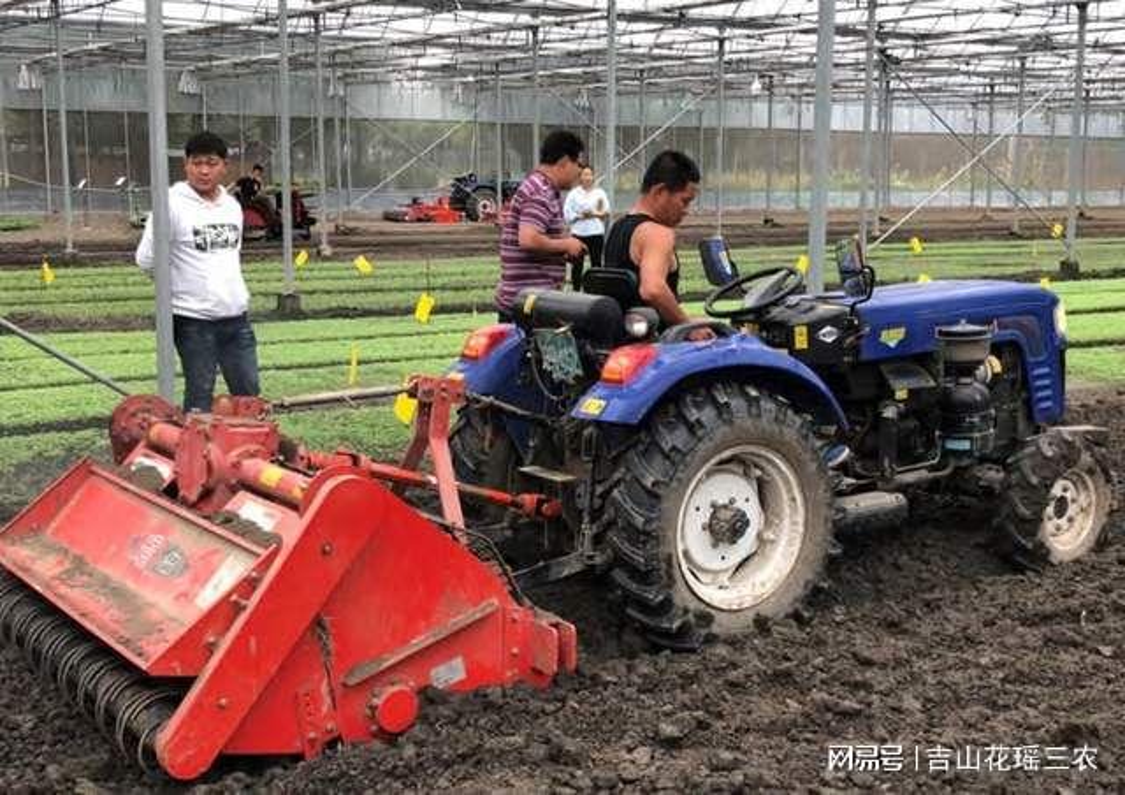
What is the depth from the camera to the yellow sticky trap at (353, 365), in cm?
911.7
